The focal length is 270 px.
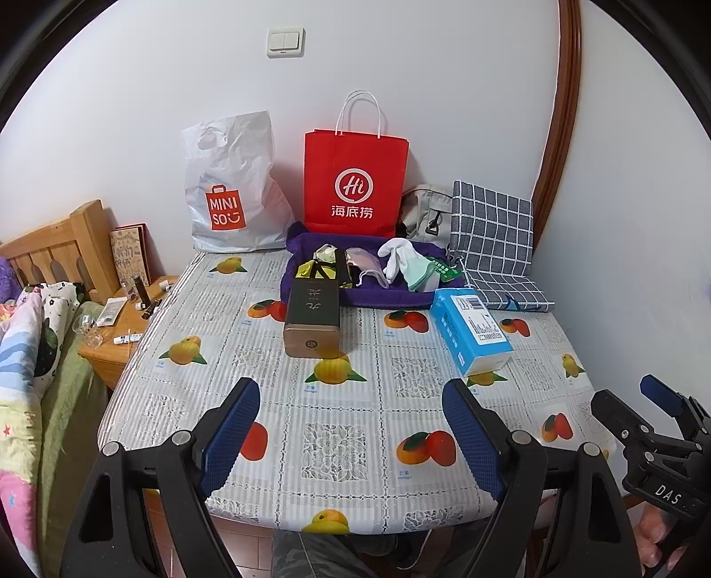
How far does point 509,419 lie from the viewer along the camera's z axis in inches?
13.81

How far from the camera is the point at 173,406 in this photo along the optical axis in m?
0.311

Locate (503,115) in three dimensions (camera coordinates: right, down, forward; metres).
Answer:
(0.435, -0.550, 0.542)

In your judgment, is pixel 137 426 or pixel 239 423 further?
pixel 137 426

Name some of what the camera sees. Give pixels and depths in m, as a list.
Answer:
- fruit-print tablecloth (356, 423): 0.338 m

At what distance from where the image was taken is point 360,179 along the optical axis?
565 mm

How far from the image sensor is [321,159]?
0.534 m

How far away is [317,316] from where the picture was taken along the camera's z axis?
1.282 feet

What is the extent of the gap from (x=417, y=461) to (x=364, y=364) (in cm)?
16.9

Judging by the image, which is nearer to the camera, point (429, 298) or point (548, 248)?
point (429, 298)

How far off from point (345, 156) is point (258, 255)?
0.985 ft

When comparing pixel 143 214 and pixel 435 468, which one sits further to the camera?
pixel 143 214

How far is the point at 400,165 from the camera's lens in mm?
546

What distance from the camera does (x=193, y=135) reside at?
15.84 inches

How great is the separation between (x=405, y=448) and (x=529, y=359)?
0.319 m

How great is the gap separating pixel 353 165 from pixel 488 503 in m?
0.661

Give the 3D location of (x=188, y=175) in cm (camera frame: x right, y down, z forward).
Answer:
(-35.8, -29.2, 47.1)

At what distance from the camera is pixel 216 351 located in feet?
1.301
